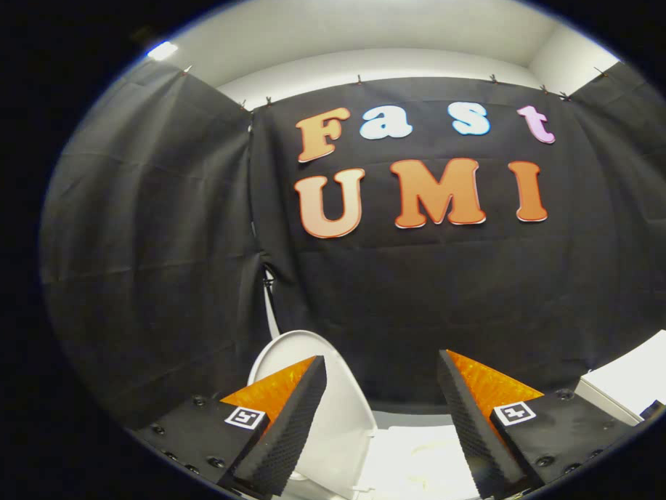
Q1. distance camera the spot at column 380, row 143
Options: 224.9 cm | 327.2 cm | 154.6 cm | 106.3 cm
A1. 106.3 cm

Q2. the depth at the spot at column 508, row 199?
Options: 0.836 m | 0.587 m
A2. 0.836 m

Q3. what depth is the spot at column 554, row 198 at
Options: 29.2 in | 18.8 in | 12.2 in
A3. 29.2 in

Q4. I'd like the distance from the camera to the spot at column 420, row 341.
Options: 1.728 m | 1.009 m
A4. 1.009 m

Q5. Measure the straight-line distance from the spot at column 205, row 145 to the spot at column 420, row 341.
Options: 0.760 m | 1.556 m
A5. 1.556 m

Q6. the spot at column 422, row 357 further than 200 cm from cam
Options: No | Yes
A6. No

